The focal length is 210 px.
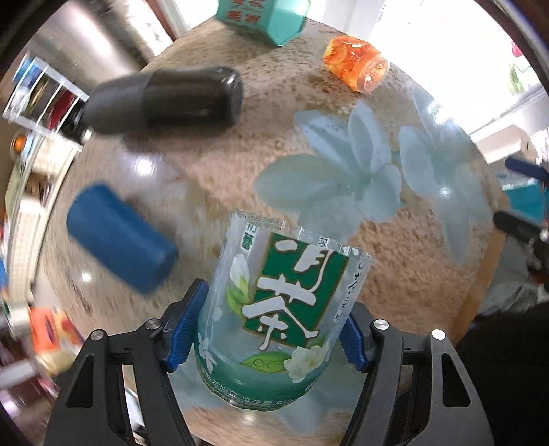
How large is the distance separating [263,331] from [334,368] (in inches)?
8.54

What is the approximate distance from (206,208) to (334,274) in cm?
18.5

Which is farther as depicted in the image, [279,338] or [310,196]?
[310,196]

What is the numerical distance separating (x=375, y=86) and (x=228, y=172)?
235mm

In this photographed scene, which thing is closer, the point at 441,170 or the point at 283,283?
the point at 283,283

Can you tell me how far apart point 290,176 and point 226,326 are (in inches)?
7.14

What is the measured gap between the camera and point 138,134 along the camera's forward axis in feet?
0.751

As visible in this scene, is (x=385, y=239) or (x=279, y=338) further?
(x=385, y=239)

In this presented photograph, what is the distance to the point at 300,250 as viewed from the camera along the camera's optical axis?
0.059 meters

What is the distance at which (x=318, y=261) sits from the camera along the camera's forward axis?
60 millimetres

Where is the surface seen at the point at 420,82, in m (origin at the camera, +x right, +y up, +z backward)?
(0.251, 0.243, -0.218)

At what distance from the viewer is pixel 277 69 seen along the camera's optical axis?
0.738 feet

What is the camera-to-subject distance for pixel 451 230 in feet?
0.682

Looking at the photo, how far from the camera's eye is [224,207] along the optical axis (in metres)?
0.220

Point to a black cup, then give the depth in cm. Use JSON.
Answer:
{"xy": [164, 100], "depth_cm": 16.9}

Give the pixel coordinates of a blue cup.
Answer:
(120,236)

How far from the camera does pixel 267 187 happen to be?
21.9 cm

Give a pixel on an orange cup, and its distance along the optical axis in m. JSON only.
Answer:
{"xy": [357, 63], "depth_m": 0.188}

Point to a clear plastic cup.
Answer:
(281, 298)

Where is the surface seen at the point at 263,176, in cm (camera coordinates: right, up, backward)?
(-0.7, 5.5, -22.0)

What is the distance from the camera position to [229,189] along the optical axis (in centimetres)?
22.1

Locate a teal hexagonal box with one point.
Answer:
[264,13]
